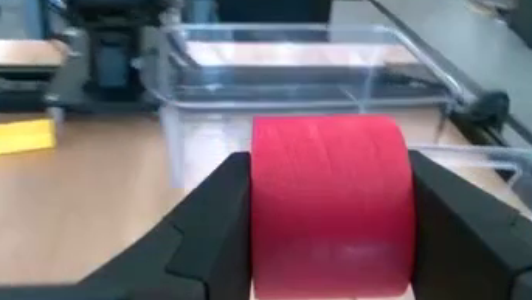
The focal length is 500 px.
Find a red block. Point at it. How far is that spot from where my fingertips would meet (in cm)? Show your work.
Where the fingertips would meet: pixel (330, 176), depth ≈ 10.9 cm
Red block: pixel (331, 205), depth ≈ 8.9 cm
Ahead = object depth - fingertip depth = 8.9 - 10.9 = -2.0 cm
Right of the fingertips ≈ -0.2 cm
Down from the fingertips ≈ 0.2 cm
Straight-line distance = √(ahead² + right² + down²) = √((-2.0)² + (-0.2)² + 0.2²) = 2.0 cm
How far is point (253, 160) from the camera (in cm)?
9.3
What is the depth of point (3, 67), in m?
0.527
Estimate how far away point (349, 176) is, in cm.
9.1
